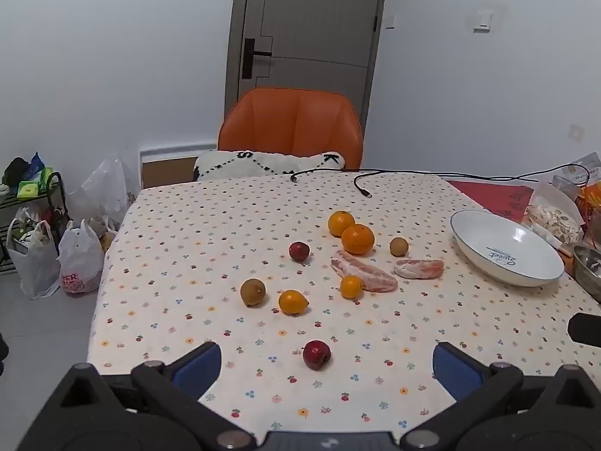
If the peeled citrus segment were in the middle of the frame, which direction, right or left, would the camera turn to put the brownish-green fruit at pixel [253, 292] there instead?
left
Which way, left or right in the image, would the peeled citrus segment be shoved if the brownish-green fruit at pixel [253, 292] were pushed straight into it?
right
